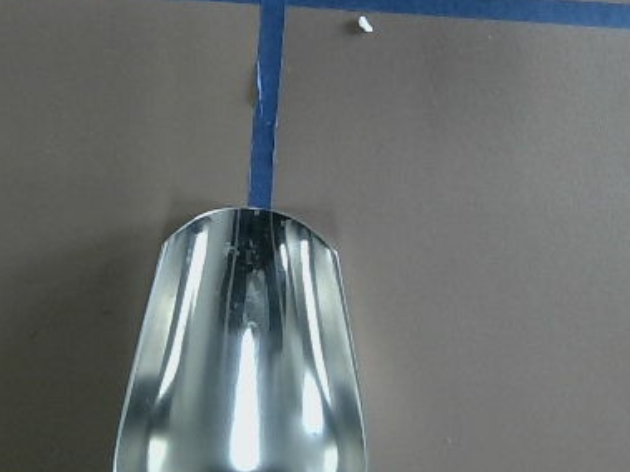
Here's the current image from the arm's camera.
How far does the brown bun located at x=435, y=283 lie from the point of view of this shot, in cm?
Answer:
This photo doesn't show any brown bun.
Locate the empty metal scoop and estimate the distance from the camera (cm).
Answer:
x=241, y=414, 30.9 cm
